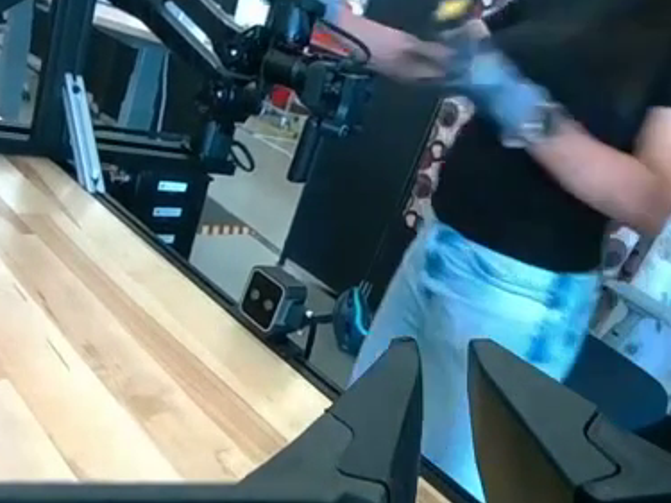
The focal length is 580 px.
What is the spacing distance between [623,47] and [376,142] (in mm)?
1884

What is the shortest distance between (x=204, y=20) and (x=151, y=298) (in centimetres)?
52.7

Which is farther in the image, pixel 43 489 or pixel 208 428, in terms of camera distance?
pixel 208 428

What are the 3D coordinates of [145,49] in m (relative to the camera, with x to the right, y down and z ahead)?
(-0.719, -0.773, 2.306)

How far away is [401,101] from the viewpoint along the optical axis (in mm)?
2433

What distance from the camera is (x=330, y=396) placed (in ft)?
1.483

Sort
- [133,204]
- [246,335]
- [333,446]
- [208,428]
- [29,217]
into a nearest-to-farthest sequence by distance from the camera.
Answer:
[333,446] < [208,428] < [246,335] < [29,217] < [133,204]

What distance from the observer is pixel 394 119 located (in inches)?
96.94

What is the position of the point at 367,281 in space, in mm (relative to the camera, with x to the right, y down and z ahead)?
(151, 138, 2609)

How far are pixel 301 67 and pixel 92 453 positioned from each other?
584 mm

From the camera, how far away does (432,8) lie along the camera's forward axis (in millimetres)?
2332

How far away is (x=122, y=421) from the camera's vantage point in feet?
1.173

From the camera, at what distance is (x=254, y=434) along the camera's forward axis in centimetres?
38.3

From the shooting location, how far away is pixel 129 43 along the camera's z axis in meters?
2.338

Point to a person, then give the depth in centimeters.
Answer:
[603,113], 66.7 centimeters

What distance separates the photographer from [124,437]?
345 millimetres

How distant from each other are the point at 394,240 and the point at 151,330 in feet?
6.846

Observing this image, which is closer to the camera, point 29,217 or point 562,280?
point 29,217
